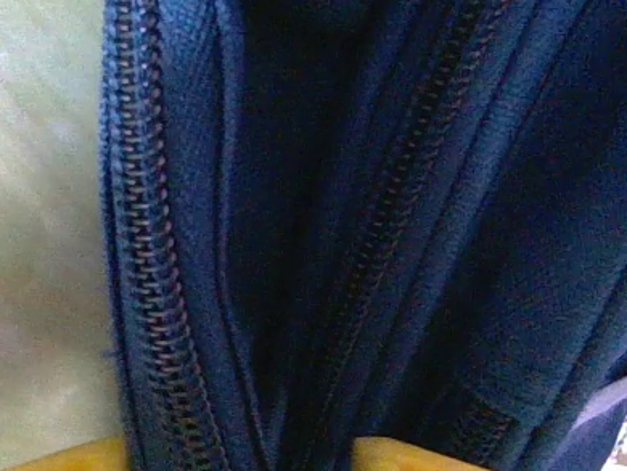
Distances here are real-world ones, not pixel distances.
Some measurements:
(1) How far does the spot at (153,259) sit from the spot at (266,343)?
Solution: About 34 millimetres
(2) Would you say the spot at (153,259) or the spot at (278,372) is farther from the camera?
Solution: The spot at (278,372)
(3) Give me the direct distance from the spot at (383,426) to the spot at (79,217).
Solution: About 60 millimetres
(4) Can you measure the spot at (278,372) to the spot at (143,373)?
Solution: About 30 millimetres
